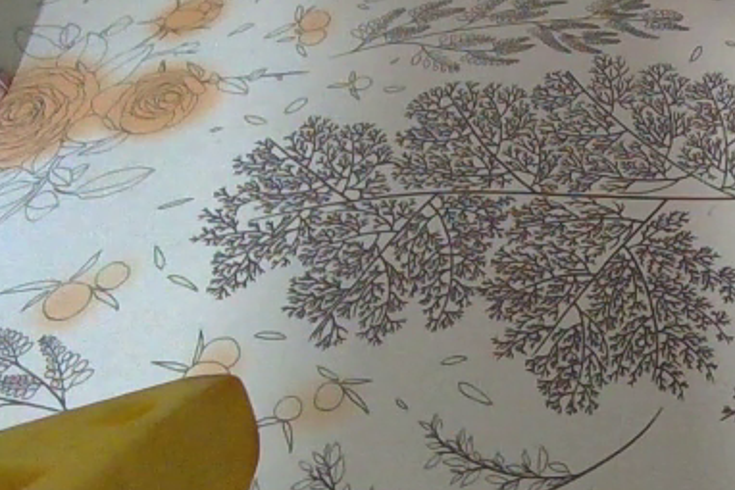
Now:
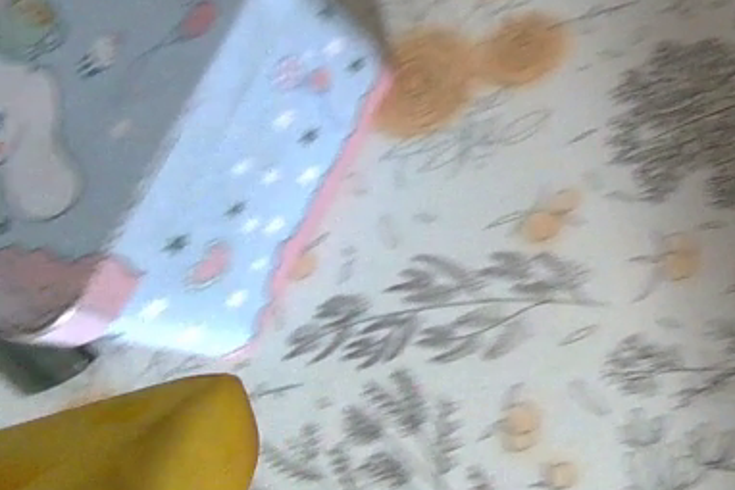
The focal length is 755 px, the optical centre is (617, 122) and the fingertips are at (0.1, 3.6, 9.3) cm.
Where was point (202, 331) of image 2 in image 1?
out of view
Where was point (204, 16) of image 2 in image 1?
out of view
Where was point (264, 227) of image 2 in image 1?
out of view
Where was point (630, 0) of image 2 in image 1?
[301, 69]
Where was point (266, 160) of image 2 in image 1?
out of view
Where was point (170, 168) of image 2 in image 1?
out of view
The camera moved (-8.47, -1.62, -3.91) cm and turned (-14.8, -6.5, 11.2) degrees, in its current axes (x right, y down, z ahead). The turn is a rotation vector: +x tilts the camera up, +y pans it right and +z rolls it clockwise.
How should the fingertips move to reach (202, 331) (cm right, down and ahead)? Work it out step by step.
In image 1: out of view, so can't triangulate
Estimated depth ≈ 23.5 cm
Right of the camera ≈ -13.1 cm
Down from the camera ≈ 6.6 cm
From the fingertips = (right, down, depth) − fingertips = (-13.1, 6.6, 23.5) − (0.1, 3.6, 9.3) = (-13.2, 3.0, 14.2) cm
Would the fingertips close on that exact spot? no
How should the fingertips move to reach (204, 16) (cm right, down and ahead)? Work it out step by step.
In image 1: out of view, so can't triangulate
Estimated depth ≈ 21.9 cm
Right of the camera = (x − centre x) × depth / focal length = (204 − 617) × 21.9 / 755 = -12.0 cm
Down from the camera = (y − centre y) × depth / focal length = (16 − 122) × 21.9 / 755 = -3.1 cm
From the fingertips = (right, down, depth) − fingertips = (-12.0, -3.1, 21.9) − (0.1, 3.6, 9.3) = (-12.1, -6.7, 12.6) cm
Would the fingertips close on that exact spot? no
